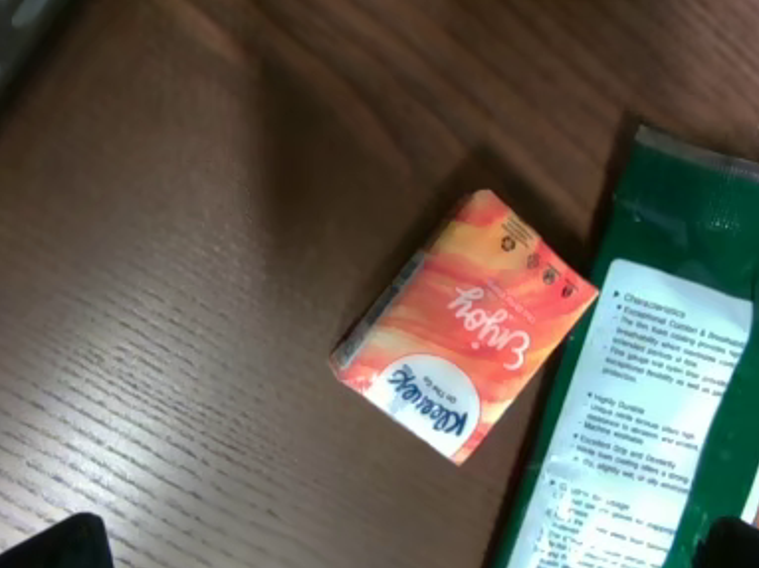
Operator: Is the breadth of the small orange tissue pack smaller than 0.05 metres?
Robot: No.
